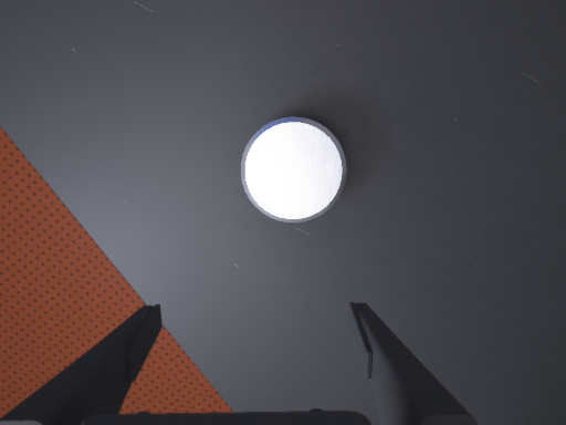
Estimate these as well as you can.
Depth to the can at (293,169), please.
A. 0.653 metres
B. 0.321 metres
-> B
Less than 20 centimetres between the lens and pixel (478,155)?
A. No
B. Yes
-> A
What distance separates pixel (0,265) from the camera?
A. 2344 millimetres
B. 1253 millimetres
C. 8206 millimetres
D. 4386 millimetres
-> B
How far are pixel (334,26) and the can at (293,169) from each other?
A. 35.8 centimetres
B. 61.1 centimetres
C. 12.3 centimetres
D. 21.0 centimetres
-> C
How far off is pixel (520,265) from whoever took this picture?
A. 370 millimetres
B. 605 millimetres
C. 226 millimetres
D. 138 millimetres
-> A
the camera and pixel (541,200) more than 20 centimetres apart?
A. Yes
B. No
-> A
